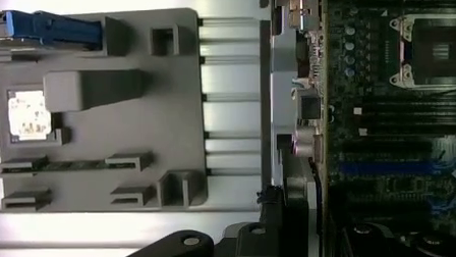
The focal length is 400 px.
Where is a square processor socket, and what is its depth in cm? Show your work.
Position in the image: (440, 44)
Edges: (436, 14), (436, 88)
Size in the image = 88 − 14 = 74 px
Real size ≈ 7.3 cm
Distance = focal length × real size / size in the image = 400 × 7.3 / 74 = 39.5 cm
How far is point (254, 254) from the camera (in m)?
0.09
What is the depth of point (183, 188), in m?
0.39
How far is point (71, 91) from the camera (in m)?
0.28
